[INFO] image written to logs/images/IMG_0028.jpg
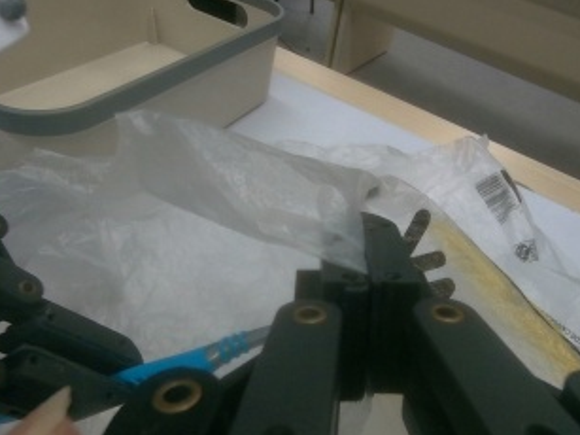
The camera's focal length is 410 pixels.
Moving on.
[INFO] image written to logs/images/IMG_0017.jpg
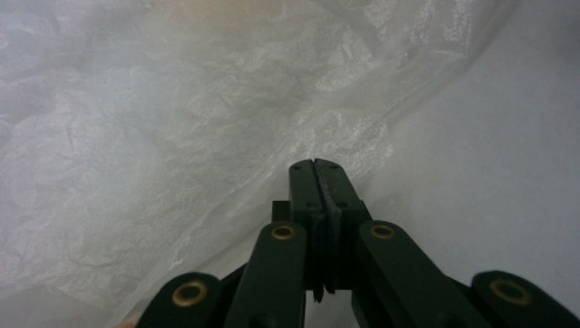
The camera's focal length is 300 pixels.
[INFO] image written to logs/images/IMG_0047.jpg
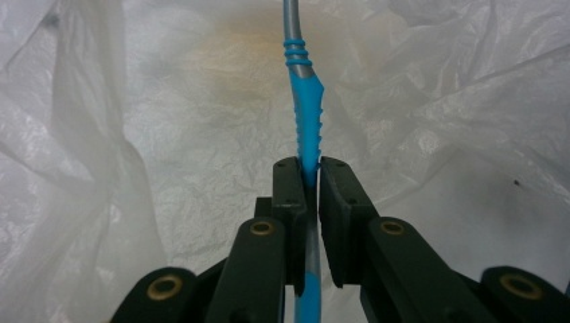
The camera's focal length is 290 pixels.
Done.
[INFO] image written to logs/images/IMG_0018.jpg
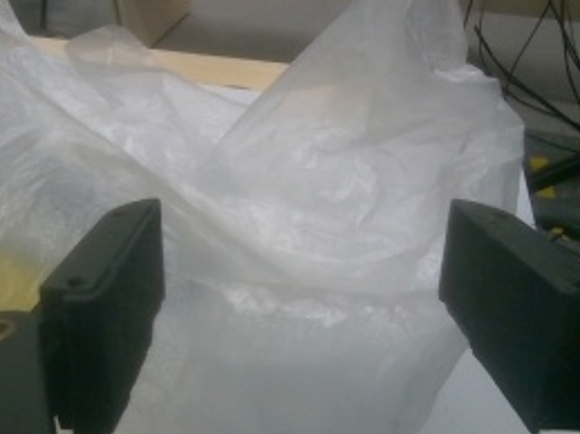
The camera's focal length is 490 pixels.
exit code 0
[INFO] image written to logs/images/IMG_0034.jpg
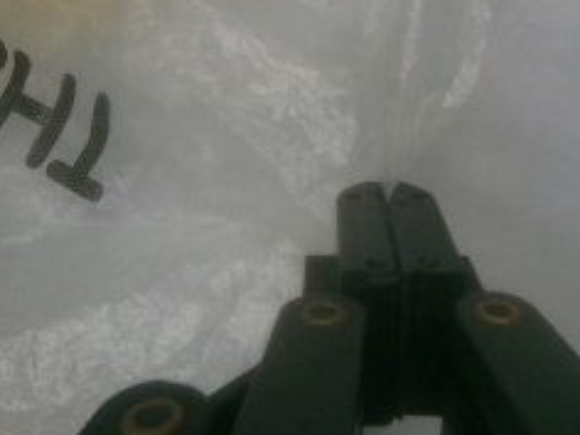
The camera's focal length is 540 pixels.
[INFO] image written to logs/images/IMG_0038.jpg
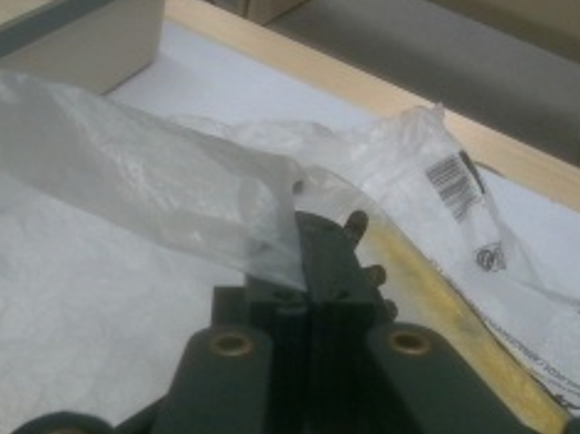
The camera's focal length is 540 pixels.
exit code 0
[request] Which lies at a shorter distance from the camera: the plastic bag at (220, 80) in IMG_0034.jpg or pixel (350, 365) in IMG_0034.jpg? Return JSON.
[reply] {"result": "pixel (350, 365) in IMG_0034.jpg"}
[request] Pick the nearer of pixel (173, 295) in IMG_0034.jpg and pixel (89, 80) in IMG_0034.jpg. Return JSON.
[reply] {"result": "pixel (173, 295) in IMG_0034.jpg"}
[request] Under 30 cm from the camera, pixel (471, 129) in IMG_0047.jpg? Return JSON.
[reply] {"result": true}
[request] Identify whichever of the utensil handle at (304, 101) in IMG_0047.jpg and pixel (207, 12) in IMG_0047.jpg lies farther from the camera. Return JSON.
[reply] {"result": "pixel (207, 12) in IMG_0047.jpg"}
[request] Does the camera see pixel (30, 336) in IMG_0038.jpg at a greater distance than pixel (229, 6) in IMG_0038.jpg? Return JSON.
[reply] {"result": false}
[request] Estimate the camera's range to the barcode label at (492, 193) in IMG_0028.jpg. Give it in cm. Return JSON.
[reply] {"result_cm": 30.2}
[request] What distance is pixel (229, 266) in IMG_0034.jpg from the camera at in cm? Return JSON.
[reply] {"result_cm": 14.3}
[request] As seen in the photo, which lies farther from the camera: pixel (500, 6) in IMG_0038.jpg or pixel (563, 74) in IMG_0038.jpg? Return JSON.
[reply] {"result": "pixel (563, 74) in IMG_0038.jpg"}
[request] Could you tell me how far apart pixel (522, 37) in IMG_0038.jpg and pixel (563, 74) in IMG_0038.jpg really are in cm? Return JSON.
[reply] {"result_cm": 83.3}
